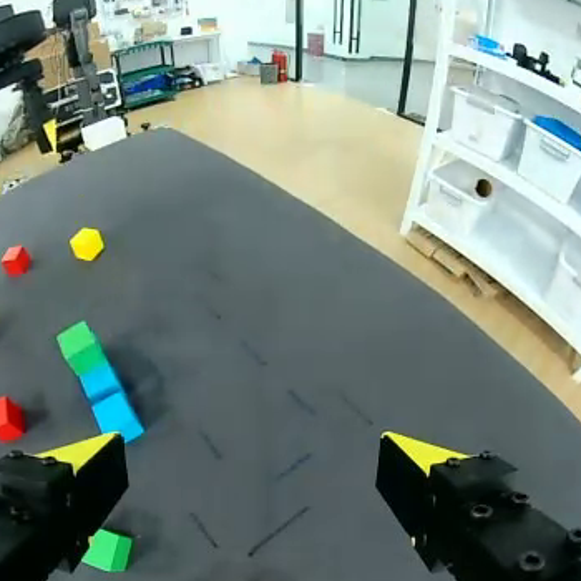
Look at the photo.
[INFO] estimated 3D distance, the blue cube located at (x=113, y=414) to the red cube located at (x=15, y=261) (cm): 30.4
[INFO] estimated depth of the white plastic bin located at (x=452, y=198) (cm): 126.9
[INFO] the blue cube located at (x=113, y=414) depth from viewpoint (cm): 25.8
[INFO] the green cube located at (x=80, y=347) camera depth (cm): 26.4
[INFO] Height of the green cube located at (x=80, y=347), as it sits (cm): 5.9
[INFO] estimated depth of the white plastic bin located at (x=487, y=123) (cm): 95.8
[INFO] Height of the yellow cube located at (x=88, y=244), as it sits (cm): 2.8
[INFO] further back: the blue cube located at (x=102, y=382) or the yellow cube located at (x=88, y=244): yellow cube
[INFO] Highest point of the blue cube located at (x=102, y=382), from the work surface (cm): 3.0
